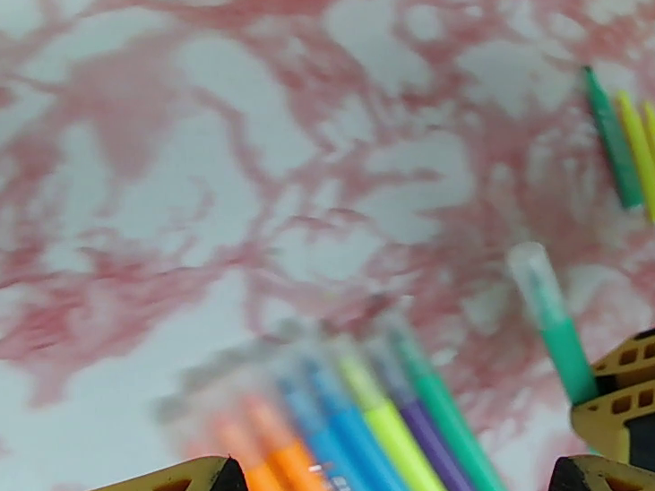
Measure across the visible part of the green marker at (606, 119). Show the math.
Physical span ≈ 11.6 cm
Edge pixels: (589, 66), (636, 207)
Apparent span = √((636 − 589)² + (207 − 66)²) = 149 px
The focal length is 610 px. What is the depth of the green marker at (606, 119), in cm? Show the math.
Depth = focal length × physical span ÷ apparent span = 610 × 11.6 ÷ 149 = 47.5 cm
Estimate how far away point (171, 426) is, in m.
0.208
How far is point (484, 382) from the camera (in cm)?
31.2
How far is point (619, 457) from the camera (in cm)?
23.2
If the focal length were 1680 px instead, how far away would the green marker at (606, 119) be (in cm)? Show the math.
Depth = focal length × physical span ÷ apparent span = 1680 × 11.6 ÷ 149 = 130.8 cm
